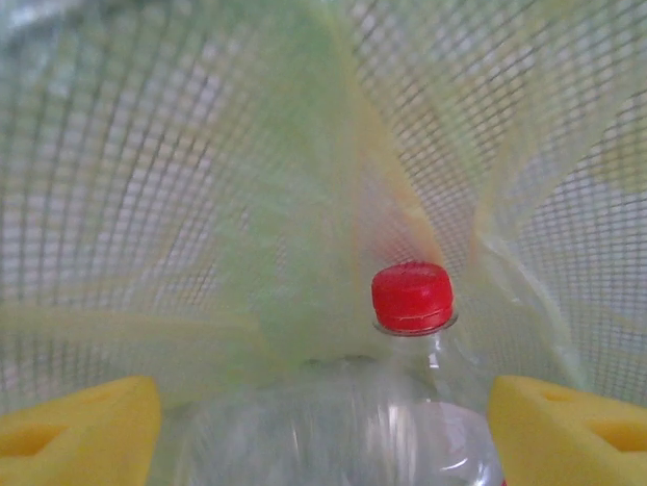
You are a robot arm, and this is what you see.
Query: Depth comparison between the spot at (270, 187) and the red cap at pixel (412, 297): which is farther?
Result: red cap at pixel (412, 297)
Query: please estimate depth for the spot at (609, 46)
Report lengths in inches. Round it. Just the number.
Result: 3
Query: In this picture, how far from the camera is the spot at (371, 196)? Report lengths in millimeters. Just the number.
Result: 118
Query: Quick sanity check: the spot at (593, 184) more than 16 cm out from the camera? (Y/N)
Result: N.
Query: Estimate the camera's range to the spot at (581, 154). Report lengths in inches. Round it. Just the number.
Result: 4
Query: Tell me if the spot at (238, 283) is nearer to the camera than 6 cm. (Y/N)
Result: N.
